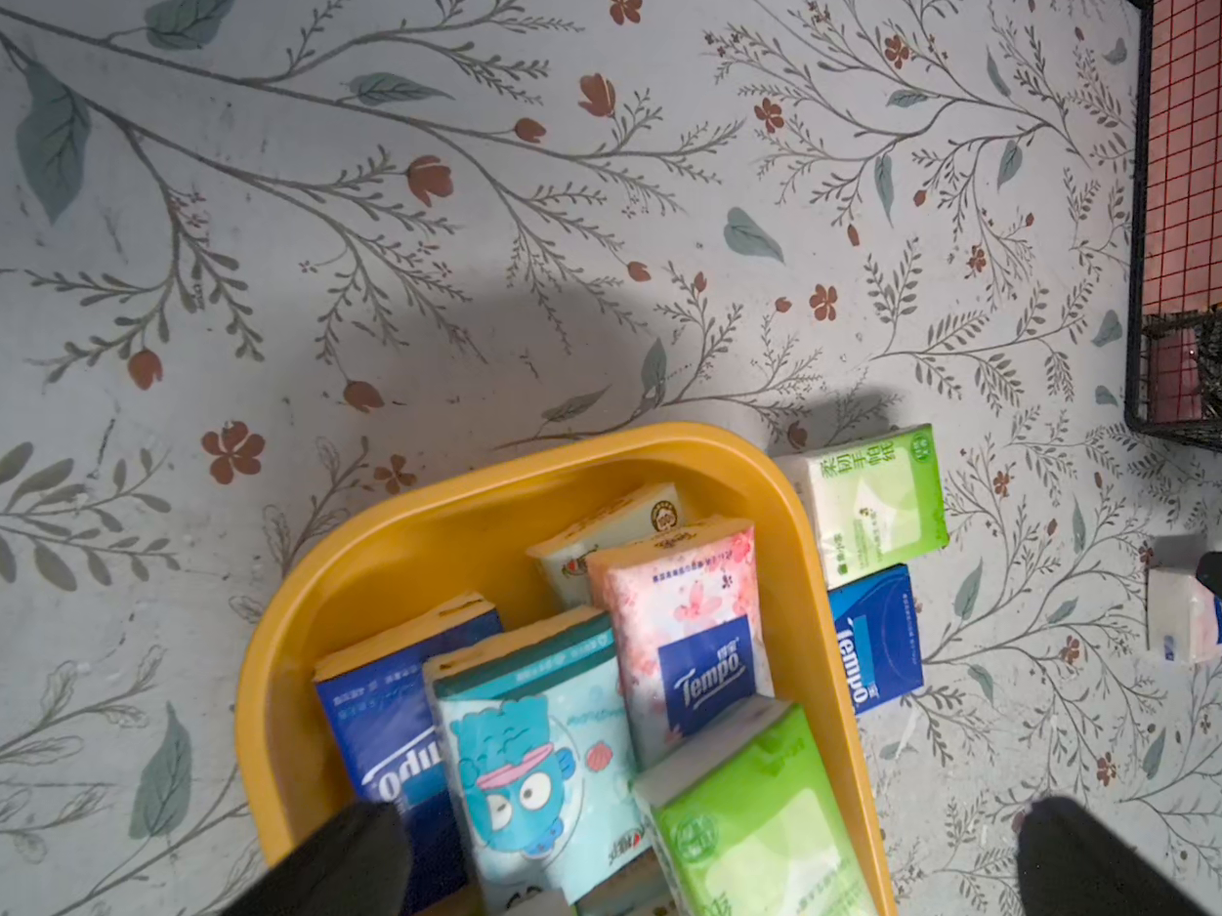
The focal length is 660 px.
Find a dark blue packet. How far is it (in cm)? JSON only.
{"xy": [876, 637], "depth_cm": 27.4}
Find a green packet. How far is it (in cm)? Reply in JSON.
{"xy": [879, 505], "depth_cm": 27.4}
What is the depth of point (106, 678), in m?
0.183
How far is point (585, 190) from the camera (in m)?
0.249
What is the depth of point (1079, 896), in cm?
7.9
